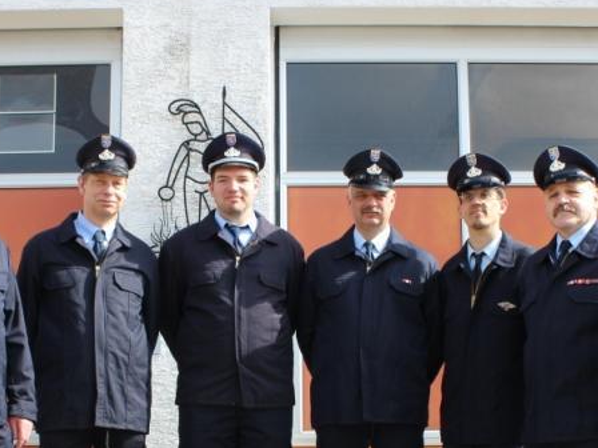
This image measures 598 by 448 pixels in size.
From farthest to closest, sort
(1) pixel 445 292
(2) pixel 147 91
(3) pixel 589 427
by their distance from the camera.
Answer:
1. (2) pixel 147 91
2. (1) pixel 445 292
3. (3) pixel 589 427

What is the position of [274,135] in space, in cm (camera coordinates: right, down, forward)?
(-16, -53, 582)

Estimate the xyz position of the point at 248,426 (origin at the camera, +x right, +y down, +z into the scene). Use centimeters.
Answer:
(-22, 89, 407)

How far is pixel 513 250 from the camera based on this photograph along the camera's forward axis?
4.26m

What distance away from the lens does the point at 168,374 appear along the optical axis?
5.23 meters

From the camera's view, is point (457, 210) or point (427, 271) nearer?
point (427, 271)

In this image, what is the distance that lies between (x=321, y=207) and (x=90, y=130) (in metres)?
1.50

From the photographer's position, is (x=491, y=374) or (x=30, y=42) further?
(x=30, y=42)

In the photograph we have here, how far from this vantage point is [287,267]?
14.3 ft

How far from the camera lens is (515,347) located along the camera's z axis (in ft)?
13.4

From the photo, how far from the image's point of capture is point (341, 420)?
409cm

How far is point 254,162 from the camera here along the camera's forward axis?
4.30 metres

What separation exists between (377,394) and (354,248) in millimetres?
685

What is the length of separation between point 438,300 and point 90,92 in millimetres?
2723

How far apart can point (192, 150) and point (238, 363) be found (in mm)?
1732

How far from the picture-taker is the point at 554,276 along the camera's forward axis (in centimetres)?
386

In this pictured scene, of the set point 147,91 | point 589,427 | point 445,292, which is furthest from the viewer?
point 147,91

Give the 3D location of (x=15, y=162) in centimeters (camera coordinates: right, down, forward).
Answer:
(-176, -38, 580)

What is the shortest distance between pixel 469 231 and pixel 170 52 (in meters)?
2.22

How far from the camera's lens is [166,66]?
556 cm

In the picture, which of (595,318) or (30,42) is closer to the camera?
(595,318)

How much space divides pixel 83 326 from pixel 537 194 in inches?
121

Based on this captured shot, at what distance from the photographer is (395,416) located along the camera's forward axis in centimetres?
405
